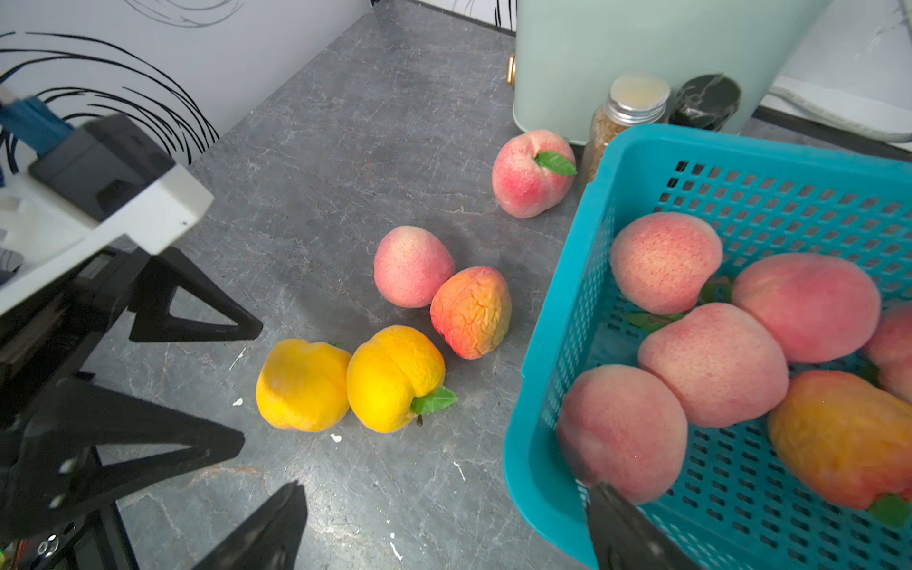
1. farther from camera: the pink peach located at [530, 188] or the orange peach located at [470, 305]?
the pink peach
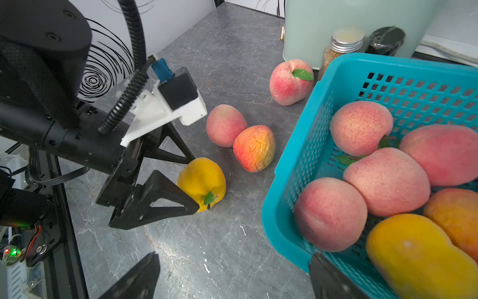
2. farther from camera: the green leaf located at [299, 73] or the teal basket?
the green leaf
